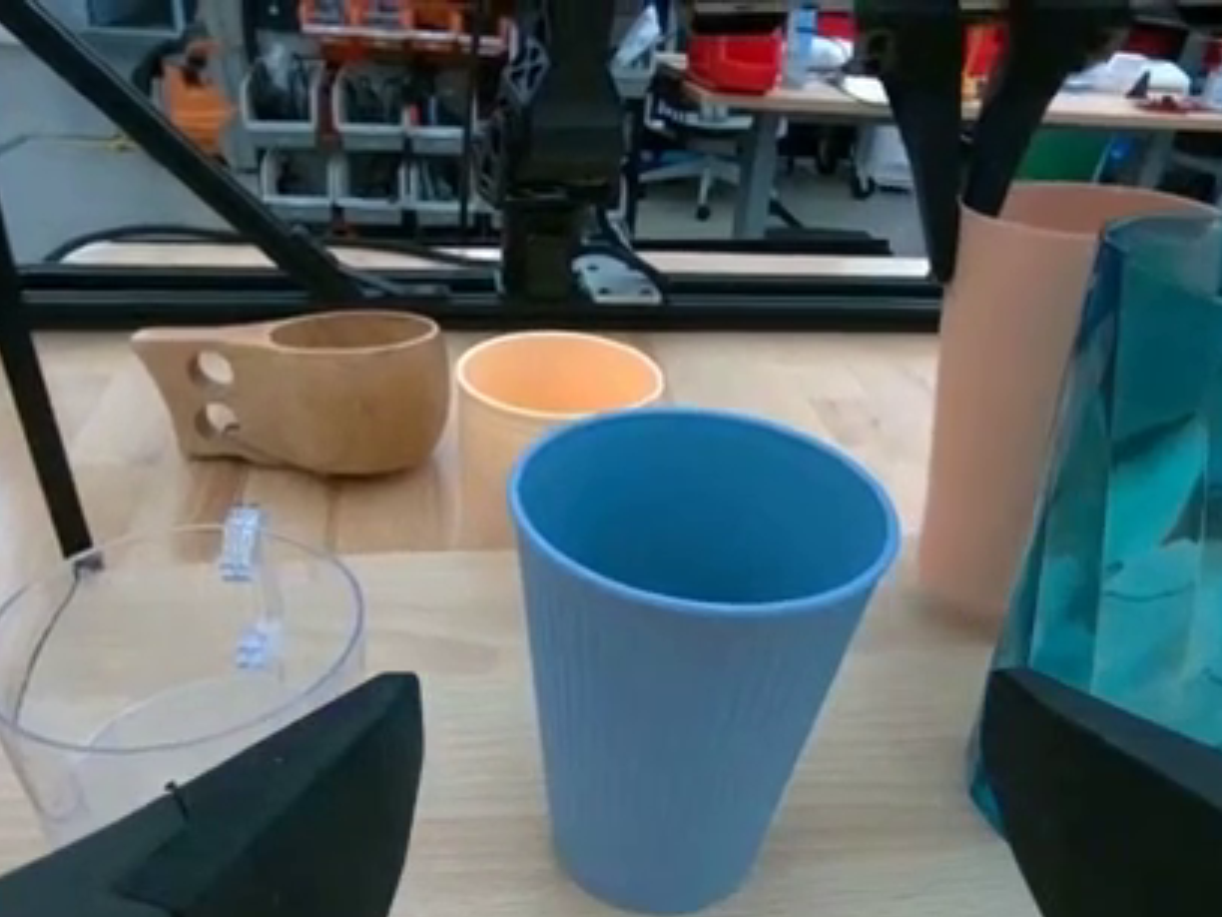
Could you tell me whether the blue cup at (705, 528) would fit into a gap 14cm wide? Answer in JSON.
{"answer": true}

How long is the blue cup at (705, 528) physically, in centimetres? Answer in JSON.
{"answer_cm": 11.4}

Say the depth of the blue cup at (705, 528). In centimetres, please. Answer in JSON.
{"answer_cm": 24.9}

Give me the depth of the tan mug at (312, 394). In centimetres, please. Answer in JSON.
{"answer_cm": 45.8}

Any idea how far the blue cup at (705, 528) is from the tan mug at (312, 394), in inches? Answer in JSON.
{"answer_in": 10.8}

